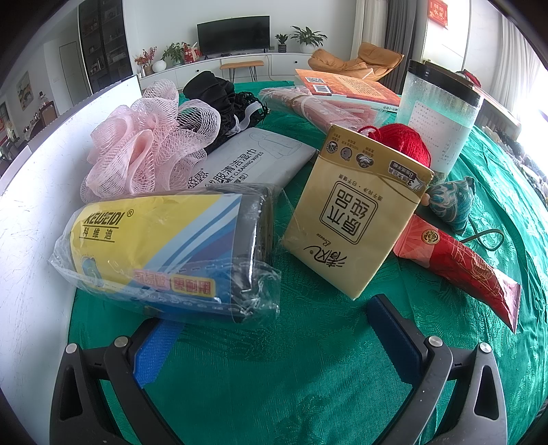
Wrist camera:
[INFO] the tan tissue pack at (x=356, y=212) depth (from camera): 93 millimetres.
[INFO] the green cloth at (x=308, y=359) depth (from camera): 95 millimetres.
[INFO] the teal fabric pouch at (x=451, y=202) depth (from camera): 124 millimetres.
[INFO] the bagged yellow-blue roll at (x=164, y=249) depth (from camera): 68 millimetres.
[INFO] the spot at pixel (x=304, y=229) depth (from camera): 109 millimetres.
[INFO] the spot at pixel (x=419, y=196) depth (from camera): 75 millimetres.
